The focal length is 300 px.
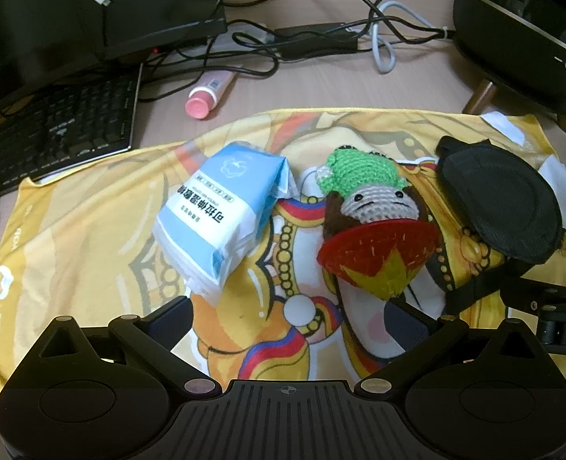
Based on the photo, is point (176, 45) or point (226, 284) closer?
point (226, 284)

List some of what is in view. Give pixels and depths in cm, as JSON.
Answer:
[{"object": "dark keyboard", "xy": [53, 134], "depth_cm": 28.6}]

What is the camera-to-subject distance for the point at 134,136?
0.312m

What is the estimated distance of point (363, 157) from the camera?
216 millimetres

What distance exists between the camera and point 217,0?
0.221 meters

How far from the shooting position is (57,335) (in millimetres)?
72

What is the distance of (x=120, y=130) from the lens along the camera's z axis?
28.3 centimetres

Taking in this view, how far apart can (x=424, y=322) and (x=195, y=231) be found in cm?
14.3

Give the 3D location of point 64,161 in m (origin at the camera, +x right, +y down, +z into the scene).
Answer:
(-0.260, -0.080, 0.281)

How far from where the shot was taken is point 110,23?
0.229 m

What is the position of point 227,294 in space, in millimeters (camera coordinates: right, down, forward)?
(-40, 46, 211)

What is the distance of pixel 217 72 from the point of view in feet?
1.078

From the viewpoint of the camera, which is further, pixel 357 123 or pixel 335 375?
pixel 357 123

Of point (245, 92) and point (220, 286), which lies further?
point (245, 92)

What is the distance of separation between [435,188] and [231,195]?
17.6 cm

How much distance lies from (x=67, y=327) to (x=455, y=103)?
1.364 feet

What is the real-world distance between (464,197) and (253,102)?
0.243 meters

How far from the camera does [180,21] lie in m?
0.243
